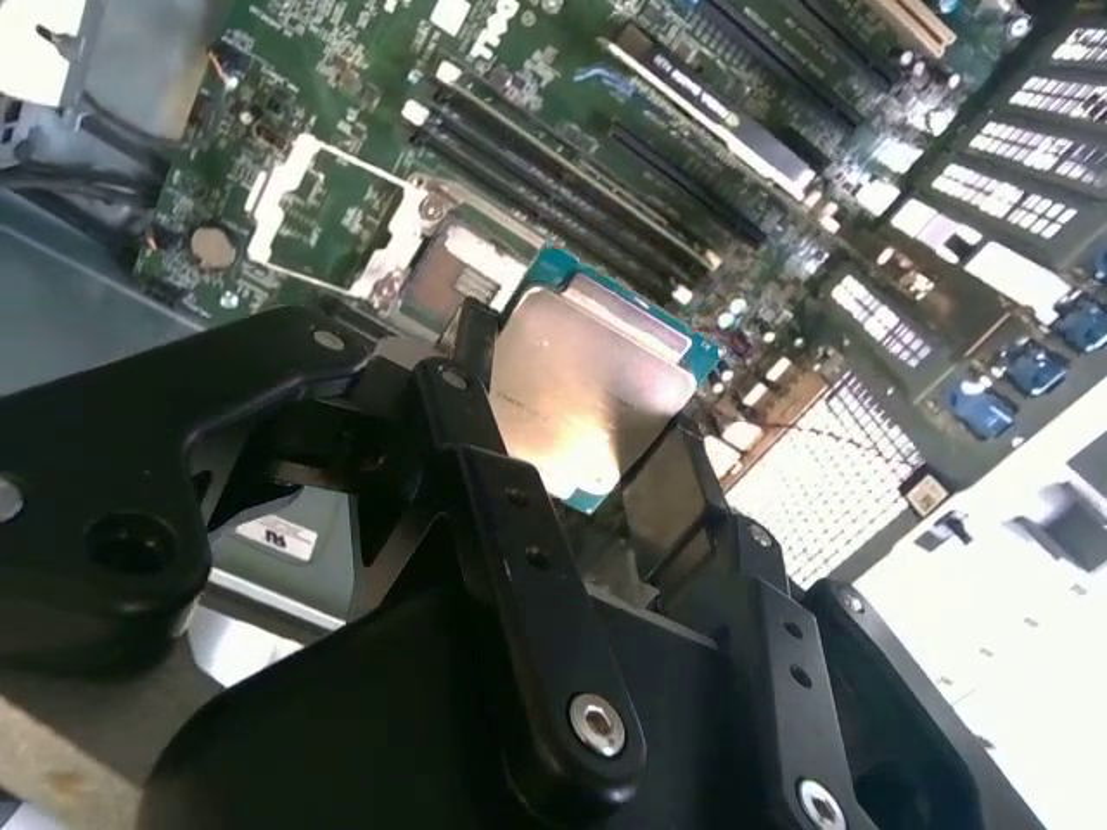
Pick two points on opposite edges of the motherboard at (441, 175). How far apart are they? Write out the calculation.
Physical size ≈ 33.5 cm
Opposite edges: (168, 175), (896, 175)
Apparent size = 896 - 168 = 728 px
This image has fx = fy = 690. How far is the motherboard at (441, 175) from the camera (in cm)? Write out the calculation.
Distance = focal length · physical size / apparent size = 690 · 33.5 / 728 = 31.8 cm
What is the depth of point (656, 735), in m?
0.072
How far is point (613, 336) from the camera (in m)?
0.135
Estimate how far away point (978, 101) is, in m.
0.297
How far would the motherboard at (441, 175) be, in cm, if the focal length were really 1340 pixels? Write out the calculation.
Distance = focal length · physical size / apparent size = 1340 · 33.5 / 728 = 61.7 cm
